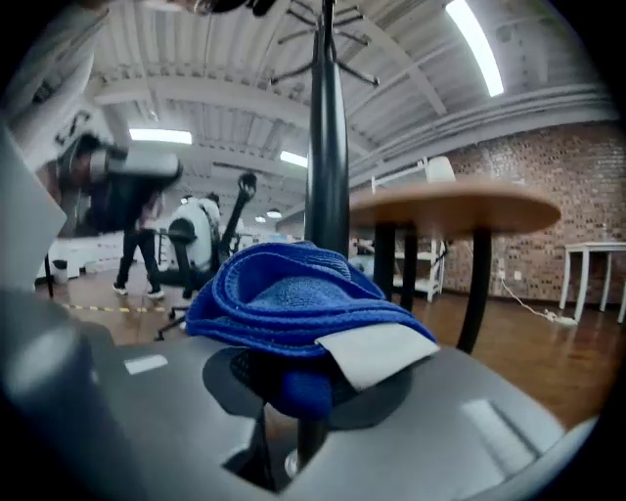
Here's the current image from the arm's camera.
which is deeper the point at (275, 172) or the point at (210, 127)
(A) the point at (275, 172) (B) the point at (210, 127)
(A)
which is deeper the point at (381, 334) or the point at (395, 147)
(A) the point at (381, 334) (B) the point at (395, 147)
(B)
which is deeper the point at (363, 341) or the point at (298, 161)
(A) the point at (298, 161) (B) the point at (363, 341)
(A)
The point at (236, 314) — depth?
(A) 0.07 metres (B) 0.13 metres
(A)
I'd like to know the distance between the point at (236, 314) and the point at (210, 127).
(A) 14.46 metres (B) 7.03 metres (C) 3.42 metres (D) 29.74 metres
(C)
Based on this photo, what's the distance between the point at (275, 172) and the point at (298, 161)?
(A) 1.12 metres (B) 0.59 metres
(A)
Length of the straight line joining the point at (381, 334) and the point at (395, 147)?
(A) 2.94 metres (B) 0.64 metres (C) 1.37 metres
(A)
